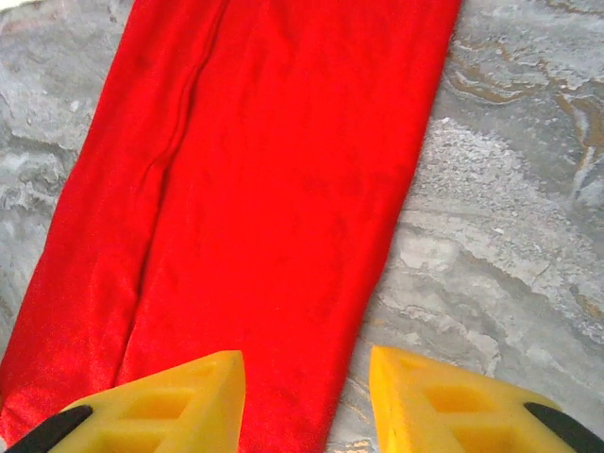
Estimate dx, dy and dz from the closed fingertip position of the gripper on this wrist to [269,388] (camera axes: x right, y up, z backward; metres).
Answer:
(-0.017, -0.042, -0.082)

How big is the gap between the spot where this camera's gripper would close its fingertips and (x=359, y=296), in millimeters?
79

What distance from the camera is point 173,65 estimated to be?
25.7 centimetres

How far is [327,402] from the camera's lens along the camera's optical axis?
163 mm

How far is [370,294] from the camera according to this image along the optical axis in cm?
16.9

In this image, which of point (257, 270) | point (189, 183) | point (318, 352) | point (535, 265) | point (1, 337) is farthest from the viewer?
point (1, 337)

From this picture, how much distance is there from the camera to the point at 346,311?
0.168 metres

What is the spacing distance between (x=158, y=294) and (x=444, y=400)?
0.593 feet

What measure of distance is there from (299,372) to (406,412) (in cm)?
11.3

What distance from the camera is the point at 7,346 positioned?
0.847 feet

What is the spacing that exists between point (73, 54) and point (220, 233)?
254mm

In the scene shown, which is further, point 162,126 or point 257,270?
point 162,126

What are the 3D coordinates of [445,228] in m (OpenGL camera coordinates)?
(0.063, -0.001, -0.163)

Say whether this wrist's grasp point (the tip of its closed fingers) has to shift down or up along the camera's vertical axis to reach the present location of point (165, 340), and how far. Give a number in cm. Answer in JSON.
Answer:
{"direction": "down", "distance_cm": 2.8}

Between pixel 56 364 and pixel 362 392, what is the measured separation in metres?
0.201

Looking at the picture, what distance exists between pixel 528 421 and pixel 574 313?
0.335 ft

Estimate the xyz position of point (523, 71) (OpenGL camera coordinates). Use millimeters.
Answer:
(99, 70, -164)

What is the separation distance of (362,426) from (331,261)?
2.85 inches

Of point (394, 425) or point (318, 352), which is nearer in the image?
point (394, 425)

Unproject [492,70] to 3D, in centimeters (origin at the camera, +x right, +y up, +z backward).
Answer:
(8.8, 7.3, -17.0)

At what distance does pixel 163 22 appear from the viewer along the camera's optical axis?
0.273 metres

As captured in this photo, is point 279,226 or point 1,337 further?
point 1,337

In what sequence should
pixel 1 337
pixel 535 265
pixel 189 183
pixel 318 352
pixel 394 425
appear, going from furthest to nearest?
pixel 1 337, pixel 189 183, pixel 318 352, pixel 535 265, pixel 394 425

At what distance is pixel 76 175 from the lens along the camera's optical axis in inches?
10.77

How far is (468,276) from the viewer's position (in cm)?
15.4

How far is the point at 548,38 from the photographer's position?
163mm

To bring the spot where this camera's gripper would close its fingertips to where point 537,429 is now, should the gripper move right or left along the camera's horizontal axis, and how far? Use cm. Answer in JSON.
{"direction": "right", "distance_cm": 3.5}
